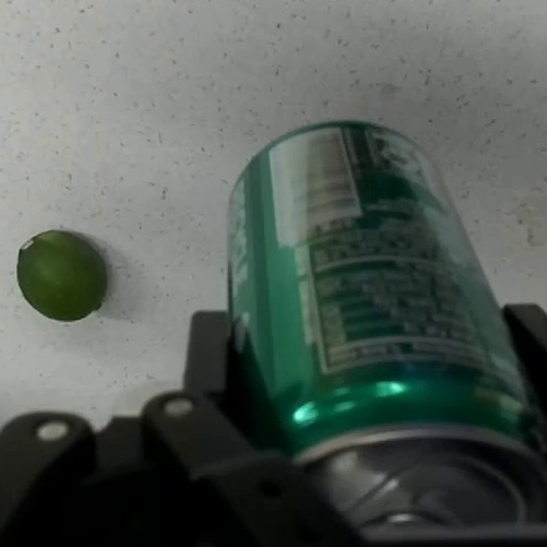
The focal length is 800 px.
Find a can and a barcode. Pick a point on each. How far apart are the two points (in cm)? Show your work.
Can: at (383, 385), depth: about 12.4 cm
Barcode: at (311, 167), depth: about 17.5 cm
Gap across the image: about 4.1 cm
Depth gap = 17.5 - 12.4 = 5.1 cm
Straight-line distance = sqrt(gap across the image^2 + depth gap^2) = sqrt(4.1^2 + 5.1^2) = 6.5 cm
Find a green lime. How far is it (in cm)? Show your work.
Pixel: (63, 278)
Opposite edges: (62, 230), (62, 320)
Size in the image = 320 - 230 = 90 px
Physical size: about 6.2 cm
Distance = focal length * physical size / size in the image = 800 * 6.2 / 90 = 55.1 cm
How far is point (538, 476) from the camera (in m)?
0.12
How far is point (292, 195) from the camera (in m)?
0.17
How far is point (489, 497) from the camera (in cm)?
12.3
